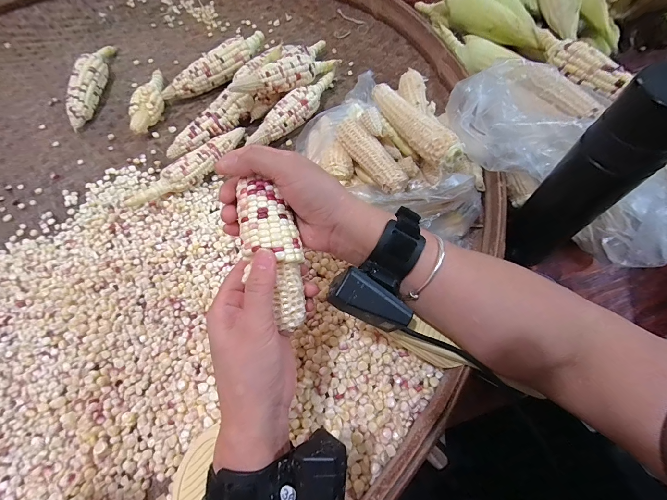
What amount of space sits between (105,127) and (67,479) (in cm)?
55.3

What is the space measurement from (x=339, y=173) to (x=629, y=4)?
2.353 ft

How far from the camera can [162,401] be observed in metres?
0.354

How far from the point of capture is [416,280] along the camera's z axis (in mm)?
265

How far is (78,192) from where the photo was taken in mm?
508

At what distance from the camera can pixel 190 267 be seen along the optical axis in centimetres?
42.2

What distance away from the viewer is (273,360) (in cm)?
22.1

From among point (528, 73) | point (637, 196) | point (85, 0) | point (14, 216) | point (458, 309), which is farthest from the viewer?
point (85, 0)

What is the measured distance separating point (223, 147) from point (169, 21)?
0.489m

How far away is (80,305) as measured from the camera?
0.408 m

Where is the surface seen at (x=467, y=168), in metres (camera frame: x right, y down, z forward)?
(0.184, -0.112, 0.426)

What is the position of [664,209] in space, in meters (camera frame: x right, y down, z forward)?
(0.310, -0.038, 0.291)

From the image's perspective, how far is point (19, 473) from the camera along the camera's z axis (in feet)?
1.089

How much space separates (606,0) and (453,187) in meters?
0.518

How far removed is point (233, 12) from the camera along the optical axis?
0.735 m

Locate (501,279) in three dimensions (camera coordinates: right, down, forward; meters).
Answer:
(0.142, 0.025, 0.262)

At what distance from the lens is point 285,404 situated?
0.780ft

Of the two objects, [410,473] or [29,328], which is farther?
[29,328]

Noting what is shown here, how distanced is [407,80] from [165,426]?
0.514 m

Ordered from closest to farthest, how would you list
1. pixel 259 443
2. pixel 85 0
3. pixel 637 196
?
pixel 259 443
pixel 637 196
pixel 85 0

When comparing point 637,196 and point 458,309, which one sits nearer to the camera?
point 458,309

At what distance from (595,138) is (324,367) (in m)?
0.332

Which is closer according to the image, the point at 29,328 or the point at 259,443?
the point at 259,443
